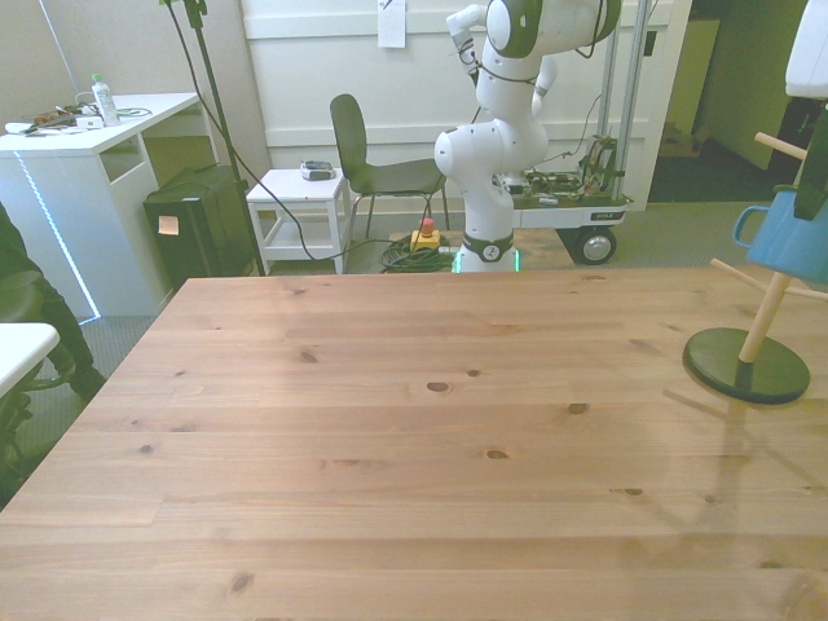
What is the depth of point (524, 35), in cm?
75.1
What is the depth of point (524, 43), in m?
0.762
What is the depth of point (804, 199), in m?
0.471
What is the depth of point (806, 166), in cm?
46.0
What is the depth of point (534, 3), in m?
0.726
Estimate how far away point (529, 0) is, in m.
0.725
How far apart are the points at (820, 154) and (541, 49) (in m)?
0.462
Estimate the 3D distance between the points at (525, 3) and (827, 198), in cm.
48.0
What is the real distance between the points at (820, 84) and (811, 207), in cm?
13.4
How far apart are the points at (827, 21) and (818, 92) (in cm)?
4.8
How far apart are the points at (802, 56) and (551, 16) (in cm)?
44.5
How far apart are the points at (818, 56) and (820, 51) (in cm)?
0.3
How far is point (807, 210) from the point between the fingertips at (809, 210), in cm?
0.9
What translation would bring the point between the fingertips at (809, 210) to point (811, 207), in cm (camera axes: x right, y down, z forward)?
-0.5, 0.0, -1.0
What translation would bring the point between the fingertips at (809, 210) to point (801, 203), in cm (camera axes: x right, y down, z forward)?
-1.0, -0.5, -0.4
